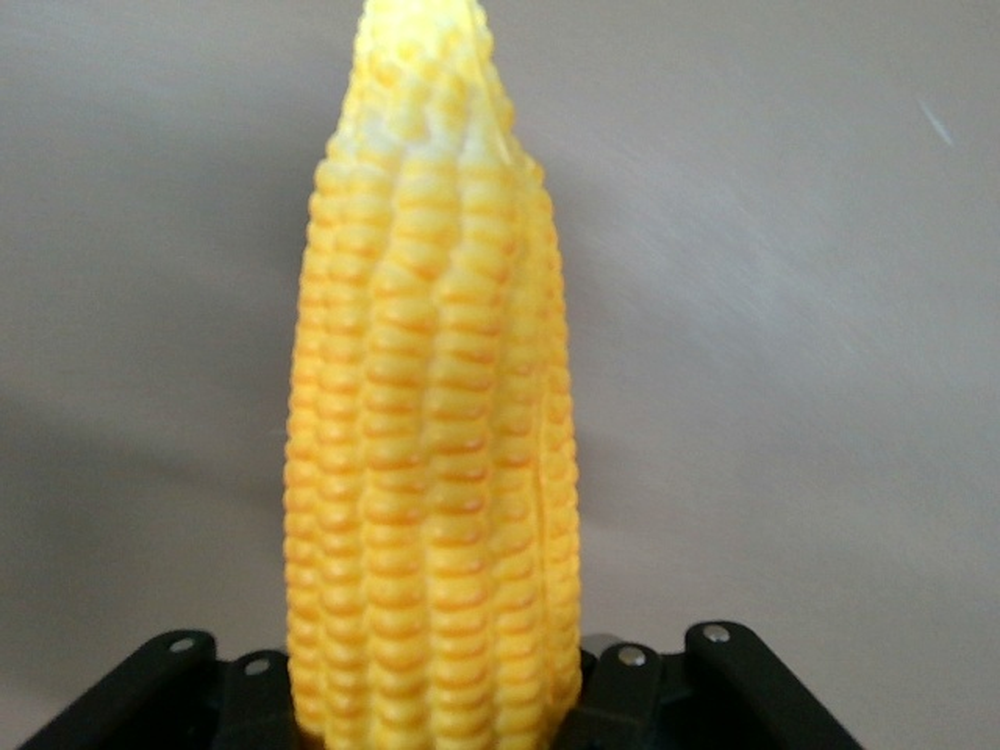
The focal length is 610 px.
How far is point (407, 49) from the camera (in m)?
0.092
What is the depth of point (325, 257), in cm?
9.1
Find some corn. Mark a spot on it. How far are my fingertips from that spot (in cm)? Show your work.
Where the fingertips would meet: pixel (464, 597), depth ≈ 16.4 cm
Corn: pixel (432, 547), depth ≈ 8.7 cm
Forward = object depth − fingertip depth = 8.7 − 16.4 = -7.7 cm
Right of the fingertips ≈ 0.0 cm
Down from the fingertips ≈ -3.5 cm
Straight-line distance = √(forward² + right² + down²) = √((-7.7)² + 0.0² + (-3.5)²) = 8.5 cm
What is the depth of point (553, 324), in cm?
10.1
